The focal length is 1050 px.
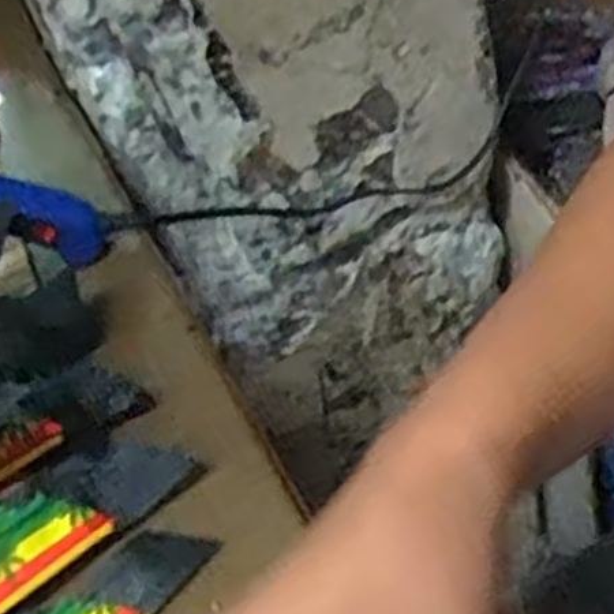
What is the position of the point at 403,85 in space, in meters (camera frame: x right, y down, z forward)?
(0.050, -0.114, 0.550)

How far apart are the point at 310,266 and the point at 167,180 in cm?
9.5

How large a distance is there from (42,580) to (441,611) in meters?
0.168

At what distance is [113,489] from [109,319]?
0.092m

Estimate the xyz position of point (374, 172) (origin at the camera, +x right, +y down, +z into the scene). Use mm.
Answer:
(37, -73, 579)

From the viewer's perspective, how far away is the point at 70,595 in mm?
356

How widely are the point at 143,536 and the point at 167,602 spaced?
0.088ft

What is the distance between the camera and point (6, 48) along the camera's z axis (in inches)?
28.60

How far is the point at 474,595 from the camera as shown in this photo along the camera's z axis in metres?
0.251

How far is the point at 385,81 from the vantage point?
0.544 meters

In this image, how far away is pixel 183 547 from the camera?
36.4cm

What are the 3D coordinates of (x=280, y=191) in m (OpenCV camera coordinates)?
(-0.014, -0.060, 0.562)

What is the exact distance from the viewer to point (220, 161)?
0.545 m

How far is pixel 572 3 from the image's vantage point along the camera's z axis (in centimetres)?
74.7

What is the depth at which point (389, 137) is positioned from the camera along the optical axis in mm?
568

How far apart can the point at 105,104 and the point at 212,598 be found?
0.322 m

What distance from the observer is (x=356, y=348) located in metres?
0.671
